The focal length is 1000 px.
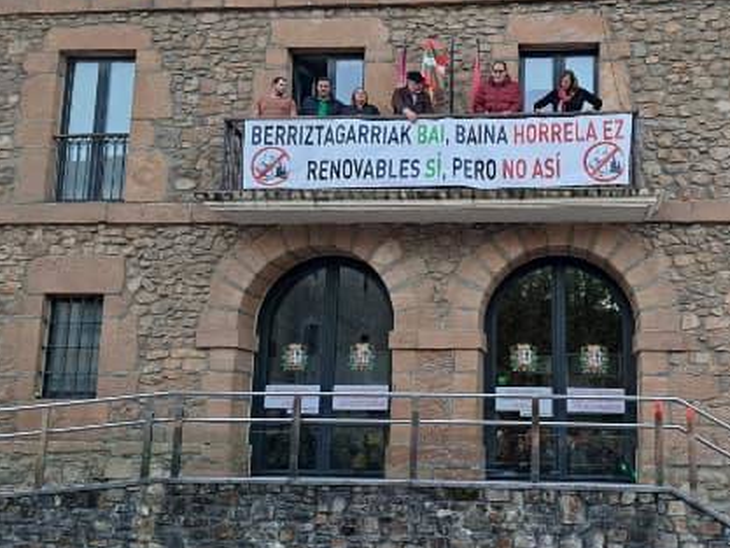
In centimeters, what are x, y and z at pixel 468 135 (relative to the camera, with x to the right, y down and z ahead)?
(117, -157, 1116)

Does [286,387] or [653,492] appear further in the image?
[286,387]

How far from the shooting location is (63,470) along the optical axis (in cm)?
1158

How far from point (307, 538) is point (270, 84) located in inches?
223

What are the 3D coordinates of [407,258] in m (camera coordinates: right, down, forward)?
(0.51, -0.19, 11.80)

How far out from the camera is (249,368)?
12403mm

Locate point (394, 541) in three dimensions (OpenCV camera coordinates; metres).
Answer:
(0.29, 2.51, 9.46)

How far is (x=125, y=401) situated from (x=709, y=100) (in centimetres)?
765

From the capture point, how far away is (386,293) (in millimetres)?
12230

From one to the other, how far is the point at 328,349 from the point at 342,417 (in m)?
0.86

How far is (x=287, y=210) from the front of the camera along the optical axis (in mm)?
11528

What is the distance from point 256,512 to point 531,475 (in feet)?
8.80

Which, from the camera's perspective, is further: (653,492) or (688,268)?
(688,268)

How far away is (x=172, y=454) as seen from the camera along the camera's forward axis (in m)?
10.9

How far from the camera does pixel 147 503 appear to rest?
10.0m

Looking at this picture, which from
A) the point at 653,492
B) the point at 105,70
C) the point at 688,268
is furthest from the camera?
the point at 105,70

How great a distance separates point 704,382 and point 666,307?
94 centimetres

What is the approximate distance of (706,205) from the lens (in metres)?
11.1

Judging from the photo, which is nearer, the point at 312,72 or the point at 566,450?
the point at 566,450

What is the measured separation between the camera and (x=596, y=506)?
9078 mm

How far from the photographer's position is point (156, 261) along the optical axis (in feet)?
40.6

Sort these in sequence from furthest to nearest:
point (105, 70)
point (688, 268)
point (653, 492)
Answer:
point (105, 70)
point (688, 268)
point (653, 492)

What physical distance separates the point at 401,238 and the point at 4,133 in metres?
5.33
